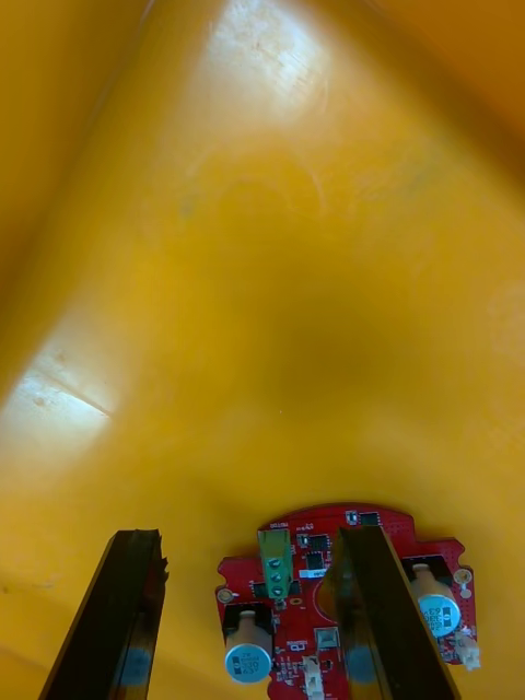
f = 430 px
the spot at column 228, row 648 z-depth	142 millimeters.
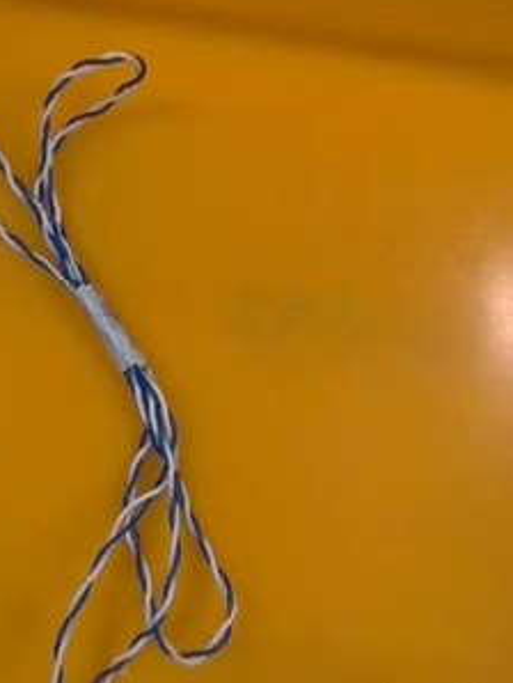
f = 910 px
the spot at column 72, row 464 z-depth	196 millimeters.
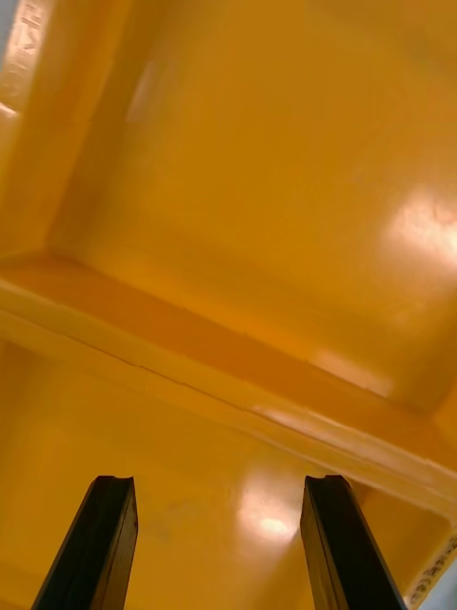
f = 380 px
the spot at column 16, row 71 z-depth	165 millimeters.
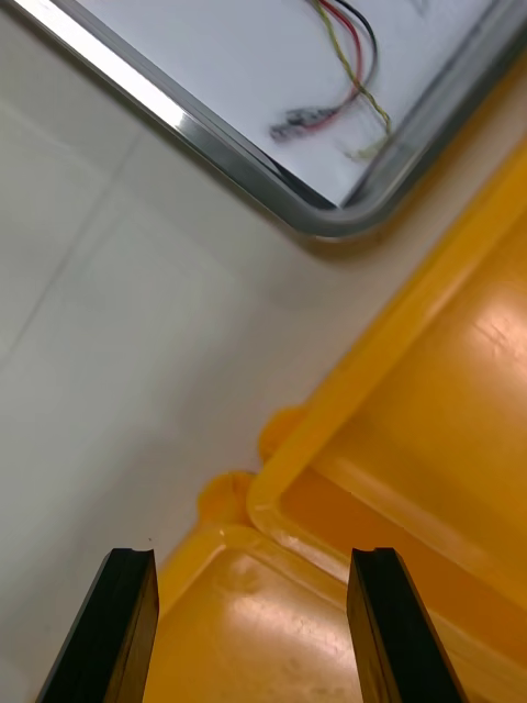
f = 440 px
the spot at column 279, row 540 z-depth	222 millimeters.
